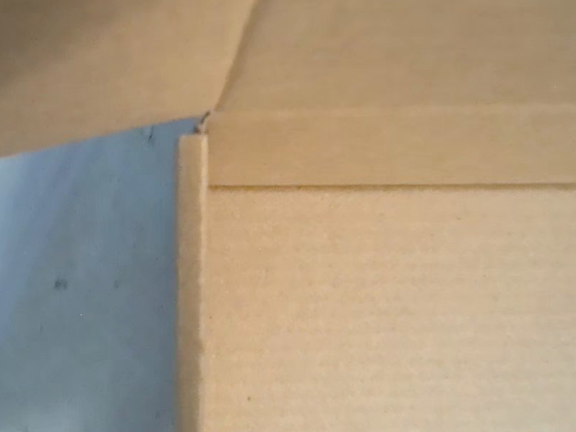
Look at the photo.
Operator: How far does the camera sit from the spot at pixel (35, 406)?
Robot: approx. 12.3 centimetres
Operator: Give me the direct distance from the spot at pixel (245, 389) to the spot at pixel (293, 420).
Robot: approx. 1.5 centimetres
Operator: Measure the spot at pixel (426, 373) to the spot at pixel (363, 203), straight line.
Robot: approx. 4.7 centimetres
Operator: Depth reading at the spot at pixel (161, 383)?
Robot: approx. 13.3 centimetres
